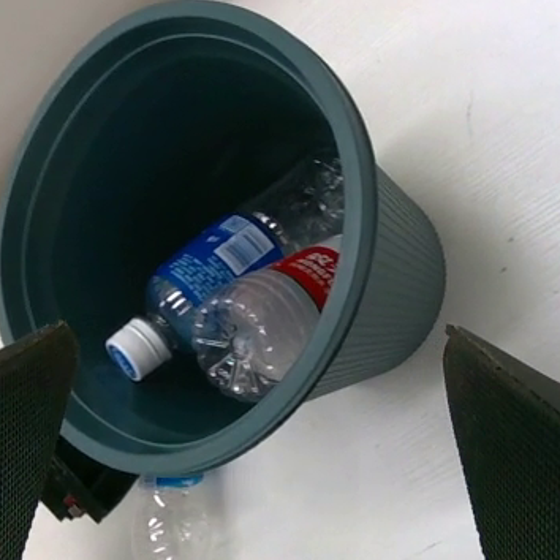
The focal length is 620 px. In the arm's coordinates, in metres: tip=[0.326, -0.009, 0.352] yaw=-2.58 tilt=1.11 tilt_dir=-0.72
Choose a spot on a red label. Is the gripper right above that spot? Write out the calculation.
Red label: at (309, 266)
Going straight down, the gripper lands at: (511, 358)
Gap right in the picture ≈ -0.072 m
Gap up in the picture ≈ 0.047 m
Picture right, in the arm's axes = (cos(yaw), sin(yaw)) = (cos(-2.58), sin(-2.58)) = (-0.846, -0.533)
Picture up, in the arm's axes = (-sin(yaw), cos(yaw)) = (0.533, -0.846)
Move = gap right · picture right + gap up · picture up = -0.072 · (-0.846, -0.533) + 0.047 · (0.533, -0.846) = (0.086, -0.001) m
New position = tip + move = (0.326, -0.009) + (0.086, -0.001) = (0.412, -0.010) m
Distance to move = √(0.086² + (-0.001)²) = 0.086 m
Lined up (within 0.02 m)? 0.086 ≥ 0.02, so no
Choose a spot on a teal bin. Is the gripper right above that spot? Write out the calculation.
Teal bin: at (193, 103)
Going straight down, the gripper lands at: (511, 358)
Gap right in the picture ≈ -0.147 m
Gap up in the picture ≈ 0.151 m
Picture right, in the arm's axes = (cos(yaw), sin(yaw)) = (cos(-2.58), sin(-2.58)) = (-0.846, -0.533)
Picture up, in the arm's axes = (-sin(yaw), cos(yaw)) = (0.533, -0.846)
Move = gap right · picture right + gap up · picture up = -0.147 · (-0.846, -0.533) + 0.151 · (0.533, -0.846) = (0.205, -0.049) m
New position = tip + move = (0.326, -0.009) + (0.205, -0.049) = (0.531, -0.058) m
Distance to move = √(0.205² + (-0.049)²) = 0.211 m
Lined up (within 0.02 m)? 0.211 ≥ 0.02, so no
